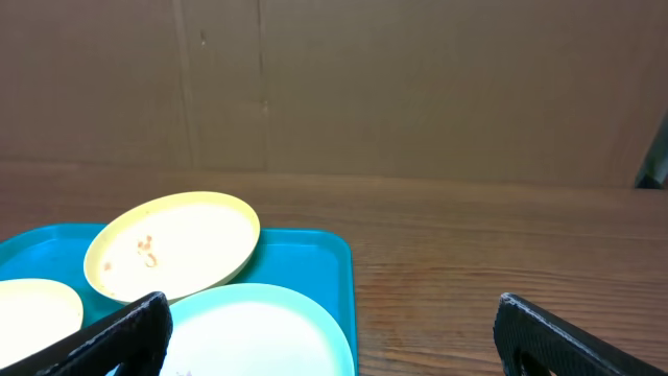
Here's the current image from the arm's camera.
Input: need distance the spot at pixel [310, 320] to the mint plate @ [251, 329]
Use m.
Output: 0.055 meters
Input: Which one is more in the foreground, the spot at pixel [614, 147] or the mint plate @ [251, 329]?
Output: the mint plate @ [251, 329]
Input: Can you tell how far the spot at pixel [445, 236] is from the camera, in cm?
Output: 45.0 centimeters
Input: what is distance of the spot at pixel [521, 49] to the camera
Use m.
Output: 0.507 meters
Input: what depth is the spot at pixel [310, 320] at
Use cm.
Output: 30.1 centimeters
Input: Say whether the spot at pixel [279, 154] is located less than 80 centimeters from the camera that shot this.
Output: yes
